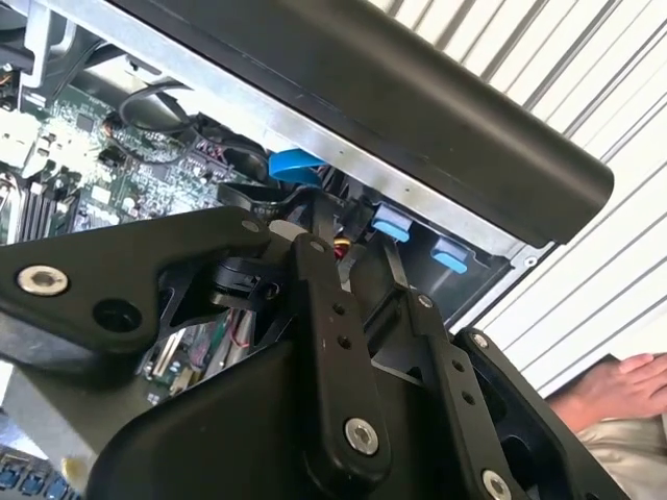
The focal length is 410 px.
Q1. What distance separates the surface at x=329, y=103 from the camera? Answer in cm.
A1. The depth is 13.6 centimetres.

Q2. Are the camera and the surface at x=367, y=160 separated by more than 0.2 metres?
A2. no

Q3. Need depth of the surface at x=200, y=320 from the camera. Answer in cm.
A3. 9.9 centimetres.

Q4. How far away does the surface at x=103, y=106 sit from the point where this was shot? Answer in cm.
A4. 28.9 centimetres or so.

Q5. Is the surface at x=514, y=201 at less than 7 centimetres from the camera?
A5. no

